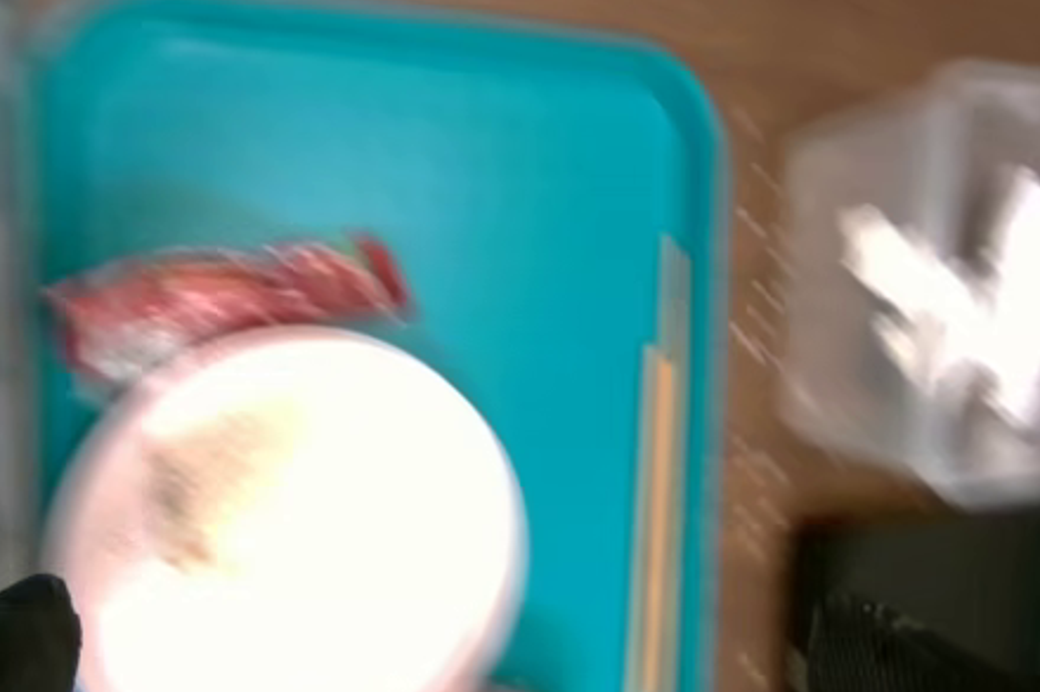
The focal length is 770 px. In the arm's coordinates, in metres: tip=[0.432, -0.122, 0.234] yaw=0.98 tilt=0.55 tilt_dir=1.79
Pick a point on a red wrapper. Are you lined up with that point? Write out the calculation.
Red wrapper: at (152, 305)
Where the gripper would land: (223, 393)
Gap right in the image ≈ -0.025 m
Gap up in the image ≈ 0.034 m
Image right, in the arm's axes = (cos(yaw), sin(yaw)) = (cos(0.98), sin(0.98)) = (0.557, 0.830)
Image up, in the arm's axes = (-sin(yaw), cos(yaw)) = (-0.830, 0.557)
Move = gap right · image right + gap up · image up = -0.025 · (0.557, 0.830) + 0.034 · (-0.830, 0.557) = (-0.042, -0.002) m
New position = tip + move = (0.432, -0.122) + (-0.042, -0.002) = (0.390, -0.124) m
Length of the move = √((-0.042)² + (-0.002)²) = 0.042 m
Lined up (within 0.02 m)? 0.042 ≥ 0.02, so no
